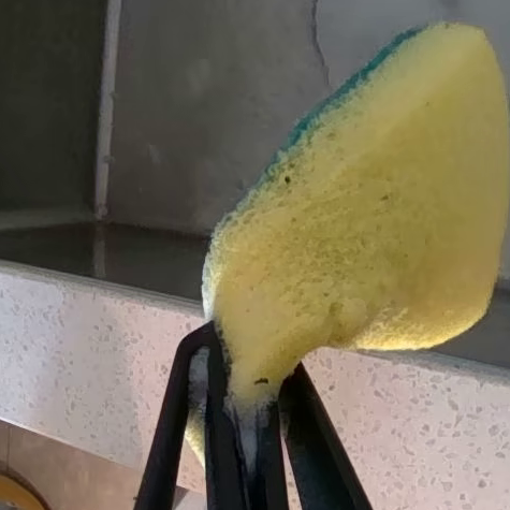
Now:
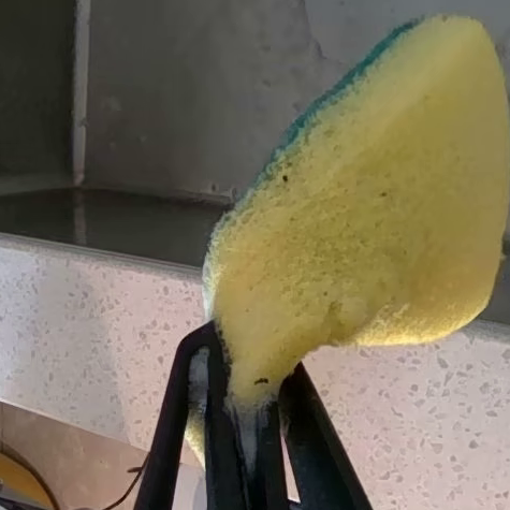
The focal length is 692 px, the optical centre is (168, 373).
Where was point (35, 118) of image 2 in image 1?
[61, 154]
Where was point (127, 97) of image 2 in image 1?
[150, 137]
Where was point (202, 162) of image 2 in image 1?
[221, 202]
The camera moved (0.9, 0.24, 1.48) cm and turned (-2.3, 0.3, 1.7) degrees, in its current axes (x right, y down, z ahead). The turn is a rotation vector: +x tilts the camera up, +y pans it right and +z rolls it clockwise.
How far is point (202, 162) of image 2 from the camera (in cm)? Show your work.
Match in image 1: (221, 202)
Lens distortion: small
Without the rotation = (221, 202) rotated by (2.3, -0.3, -1.7) degrees = (212, 171)
Disparity in x = 212 − 202 = 10 px
Pixels from centre = 212 − 168 = 44 px
Depth = (focal length × move right − pixels from centre × move ahead) / disparity = (692 × 0.9 − 44 × 1.48) / 10 = (622.8 − 65.12) / 10 = 557.68 / 10 = 55.8 cm
